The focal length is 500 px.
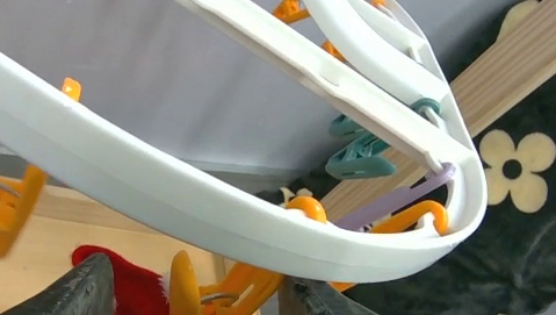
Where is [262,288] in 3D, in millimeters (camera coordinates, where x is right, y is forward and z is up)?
(-4, 133, -35)

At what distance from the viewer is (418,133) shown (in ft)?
0.710

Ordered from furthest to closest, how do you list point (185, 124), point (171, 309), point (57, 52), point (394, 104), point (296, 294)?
point (185, 124)
point (57, 52)
point (394, 104)
point (171, 309)
point (296, 294)

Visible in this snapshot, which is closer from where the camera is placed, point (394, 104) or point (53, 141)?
point (53, 141)

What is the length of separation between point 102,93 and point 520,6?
0.584m

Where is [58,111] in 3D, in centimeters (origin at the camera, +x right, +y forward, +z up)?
(-4.0, 8.8, 0.9)

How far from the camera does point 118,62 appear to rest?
617mm

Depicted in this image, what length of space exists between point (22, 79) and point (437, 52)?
81.4cm

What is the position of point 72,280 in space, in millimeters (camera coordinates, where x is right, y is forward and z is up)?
(-48, 111, -29)

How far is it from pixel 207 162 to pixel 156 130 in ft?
0.427

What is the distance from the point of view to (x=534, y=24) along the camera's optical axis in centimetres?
40.3

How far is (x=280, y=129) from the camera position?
2.809ft

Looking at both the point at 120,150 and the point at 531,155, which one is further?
the point at 531,155

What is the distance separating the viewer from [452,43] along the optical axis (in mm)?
832

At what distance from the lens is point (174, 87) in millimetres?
690

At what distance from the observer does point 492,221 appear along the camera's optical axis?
68.0 centimetres

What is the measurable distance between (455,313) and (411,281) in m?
0.069

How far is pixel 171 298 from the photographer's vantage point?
6.00 inches

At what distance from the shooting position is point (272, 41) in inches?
8.04

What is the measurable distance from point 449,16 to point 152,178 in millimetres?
760

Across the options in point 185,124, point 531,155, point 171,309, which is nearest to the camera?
point 171,309

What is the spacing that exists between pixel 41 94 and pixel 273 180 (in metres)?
0.834

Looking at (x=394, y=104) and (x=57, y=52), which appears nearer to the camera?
(x=394, y=104)
